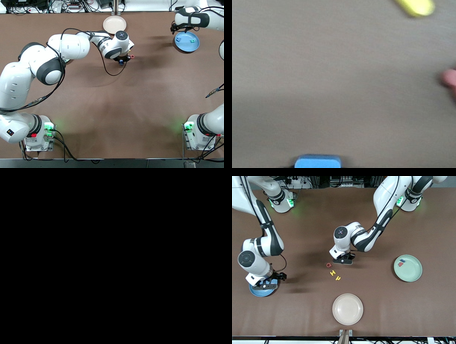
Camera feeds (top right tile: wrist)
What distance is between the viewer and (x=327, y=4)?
155 mm

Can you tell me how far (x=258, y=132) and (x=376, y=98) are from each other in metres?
0.067

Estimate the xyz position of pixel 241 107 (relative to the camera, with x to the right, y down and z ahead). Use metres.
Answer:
(-0.056, 0.013, 0.156)

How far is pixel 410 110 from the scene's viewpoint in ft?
0.520

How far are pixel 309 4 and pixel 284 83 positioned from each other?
0.044 metres

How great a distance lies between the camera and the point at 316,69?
15.6 centimetres

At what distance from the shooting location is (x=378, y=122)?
0.158m

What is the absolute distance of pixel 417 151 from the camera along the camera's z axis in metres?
0.160

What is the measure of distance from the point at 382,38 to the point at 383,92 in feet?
0.095

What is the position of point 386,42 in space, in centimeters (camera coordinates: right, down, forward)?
(2.3, -2.2, 15.6)

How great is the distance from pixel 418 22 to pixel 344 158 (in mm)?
84

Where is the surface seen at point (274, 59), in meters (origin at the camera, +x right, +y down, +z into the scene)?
(-0.038, -0.013, 0.155)

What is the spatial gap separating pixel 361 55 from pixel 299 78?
36 mm

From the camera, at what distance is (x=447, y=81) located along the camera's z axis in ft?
0.500

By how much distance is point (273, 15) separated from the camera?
0.505 feet

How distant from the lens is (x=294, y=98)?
0.514 feet

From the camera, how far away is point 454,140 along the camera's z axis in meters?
0.160

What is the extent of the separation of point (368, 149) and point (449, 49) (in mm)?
70
